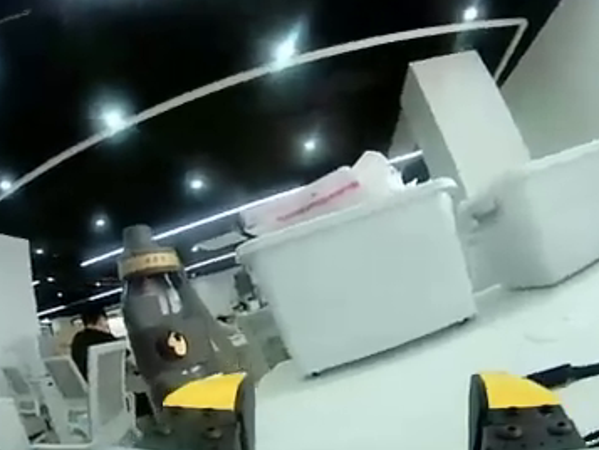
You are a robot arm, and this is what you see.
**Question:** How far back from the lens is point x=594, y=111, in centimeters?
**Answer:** That's 227.6 centimeters.

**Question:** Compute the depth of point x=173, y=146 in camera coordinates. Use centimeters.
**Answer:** Looks like 379.0 centimeters.

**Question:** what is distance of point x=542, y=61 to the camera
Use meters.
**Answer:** It's 2.799 meters away.

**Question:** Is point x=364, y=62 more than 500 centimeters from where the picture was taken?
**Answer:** No.

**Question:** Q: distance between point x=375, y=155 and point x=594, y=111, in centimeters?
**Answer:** 314.7 centimeters or so.

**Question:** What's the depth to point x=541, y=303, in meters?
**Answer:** Point x=541, y=303 sits about 0.493 meters away.

